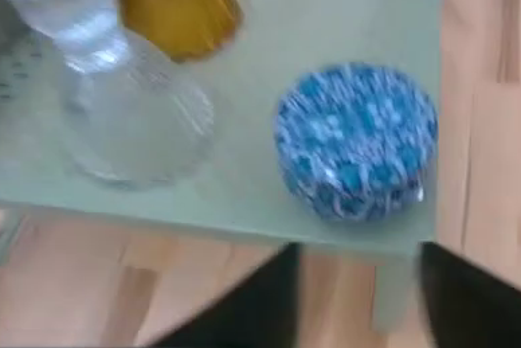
- What's the minimum gripper opening that fits around the blue patterned holder at pixel (357, 113) in metres? Leave out the unit.
= 0.065
- distance camera the orange-yellow round holder at pixel (179, 4)
In metres, please. Leave out the unit.
= 0.231
